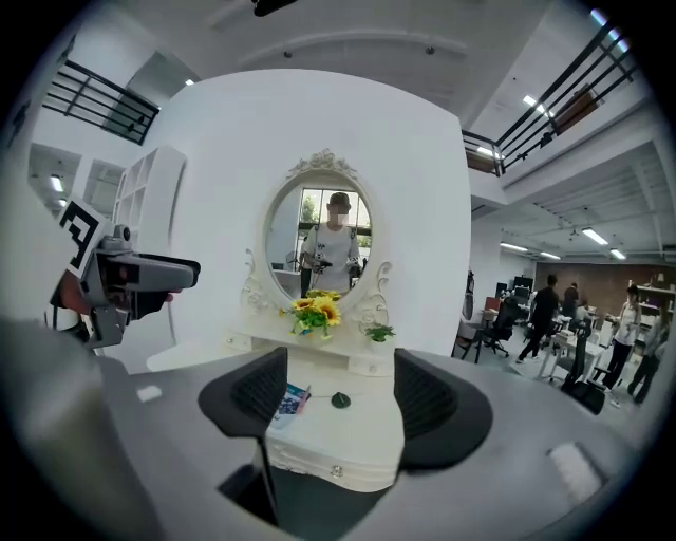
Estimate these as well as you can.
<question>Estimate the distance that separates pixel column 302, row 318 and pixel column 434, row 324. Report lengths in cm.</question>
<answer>54.6</answer>
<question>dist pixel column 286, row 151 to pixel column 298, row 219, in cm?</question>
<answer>33.9</answer>
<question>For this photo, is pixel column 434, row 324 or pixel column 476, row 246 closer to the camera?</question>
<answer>pixel column 434, row 324</answer>
